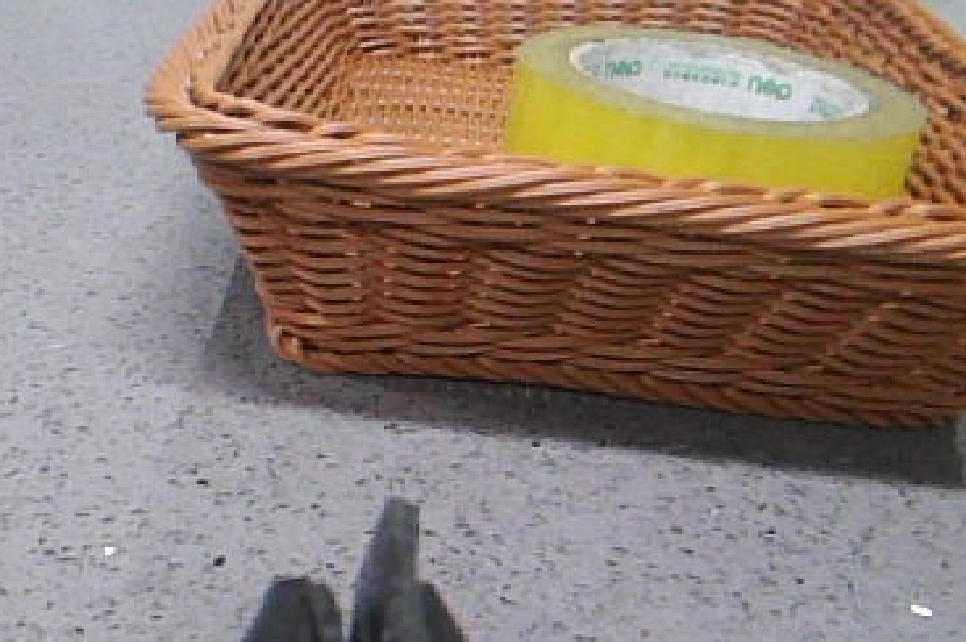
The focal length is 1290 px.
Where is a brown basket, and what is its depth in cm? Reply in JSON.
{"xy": [338, 96], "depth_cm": 48.4}
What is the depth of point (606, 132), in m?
0.322
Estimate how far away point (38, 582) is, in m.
0.235
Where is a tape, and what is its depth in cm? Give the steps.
Position in the image: (833, 124)
Endpoints: (515, 82), (919, 135)
Size in the image = sqrt((919 - 515)^2 + (135 - 82)^2) = 407 px
Real size ≈ 10.4 cm
Depth = focal length * real size / size in the image = 1290 * 10.4 / 407 = 33.0 cm
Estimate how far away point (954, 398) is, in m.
0.311
